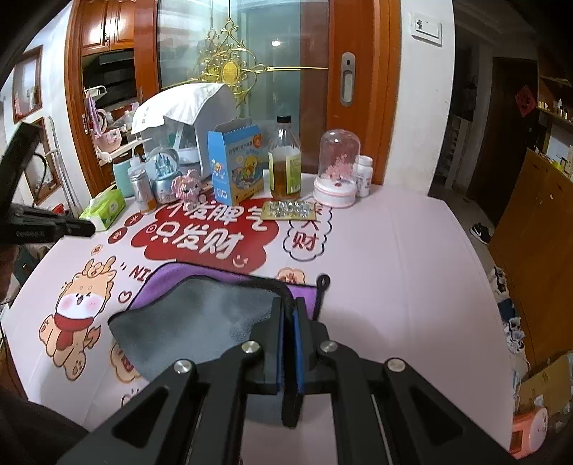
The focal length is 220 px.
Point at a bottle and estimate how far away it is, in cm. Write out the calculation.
Location: (285, 155)
Edges: (268, 157), (301, 157)
Span in the image = 301 - 268 = 33 px
Real span ≈ 7.1 cm
Depth = focal length * real span / span in the image = 220 * 7.1 / 33 = 47.3 cm
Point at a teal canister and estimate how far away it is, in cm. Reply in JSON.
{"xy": [120, 168], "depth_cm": 50.2}
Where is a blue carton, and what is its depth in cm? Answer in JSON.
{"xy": [233, 144], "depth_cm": 41.4}
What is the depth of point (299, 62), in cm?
46.7
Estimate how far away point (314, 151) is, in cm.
64.9
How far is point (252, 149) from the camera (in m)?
0.468
